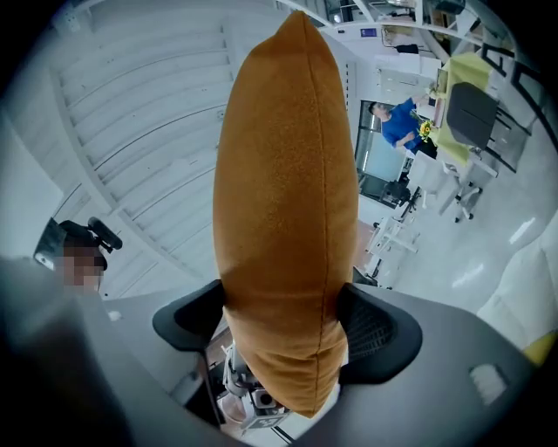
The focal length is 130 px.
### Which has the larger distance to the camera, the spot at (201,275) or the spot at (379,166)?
The spot at (379,166).

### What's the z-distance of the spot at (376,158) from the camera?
Approx. 3.62 m.

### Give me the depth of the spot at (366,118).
Approx. 3.11 m.

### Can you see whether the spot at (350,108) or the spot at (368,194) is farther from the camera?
The spot at (368,194).

